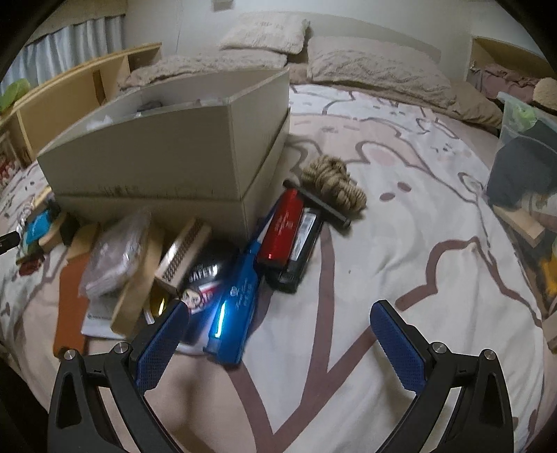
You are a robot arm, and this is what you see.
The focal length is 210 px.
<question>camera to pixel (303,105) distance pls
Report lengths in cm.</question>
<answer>47.5 centimeters</answer>
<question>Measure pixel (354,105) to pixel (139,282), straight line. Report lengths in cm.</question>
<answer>62.7 centimeters</answer>
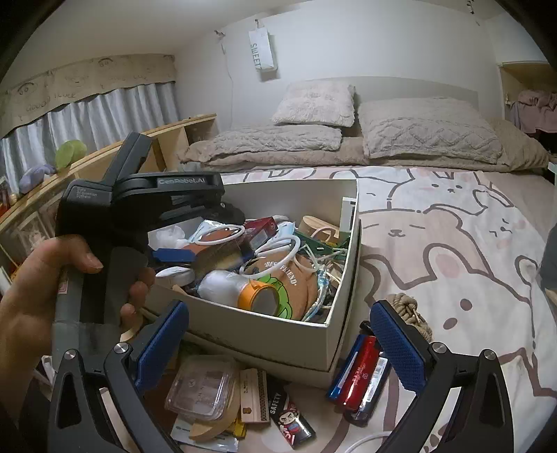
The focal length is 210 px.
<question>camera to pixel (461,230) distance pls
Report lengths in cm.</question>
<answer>32.0 centimeters</answer>
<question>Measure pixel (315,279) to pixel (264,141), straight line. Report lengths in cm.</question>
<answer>83.0 centimeters</answer>
